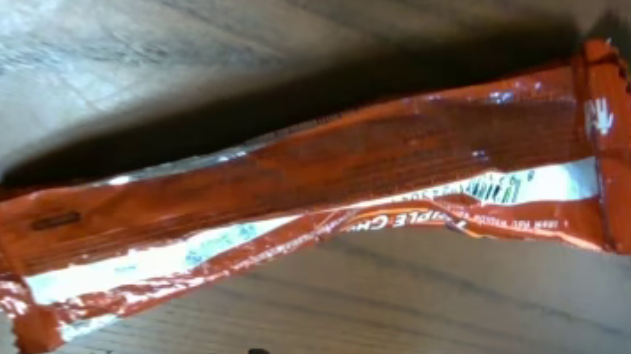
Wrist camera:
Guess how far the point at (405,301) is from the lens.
Estimated at 21.3 centimetres.
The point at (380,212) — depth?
The depth is 15.1 centimetres.
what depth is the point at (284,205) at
Depth: 14.4 centimetres.
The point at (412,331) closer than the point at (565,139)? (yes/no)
no
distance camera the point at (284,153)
Approximately 14.5 centimetres.
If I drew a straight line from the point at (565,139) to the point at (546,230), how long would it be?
Somewhere around 2.5 centimetres.
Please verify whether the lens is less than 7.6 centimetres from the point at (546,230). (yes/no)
no
